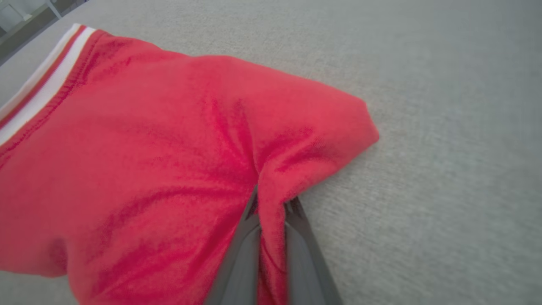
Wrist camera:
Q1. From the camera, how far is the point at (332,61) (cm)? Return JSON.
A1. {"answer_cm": 14.6}

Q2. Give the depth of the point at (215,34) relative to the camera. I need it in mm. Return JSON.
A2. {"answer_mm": 204}

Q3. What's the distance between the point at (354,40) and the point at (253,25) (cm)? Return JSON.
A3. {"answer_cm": 10.1}

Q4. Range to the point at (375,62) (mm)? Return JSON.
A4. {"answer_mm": 137}

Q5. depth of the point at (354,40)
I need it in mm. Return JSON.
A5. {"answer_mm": 153}

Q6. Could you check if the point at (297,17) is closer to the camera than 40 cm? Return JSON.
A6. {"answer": true}

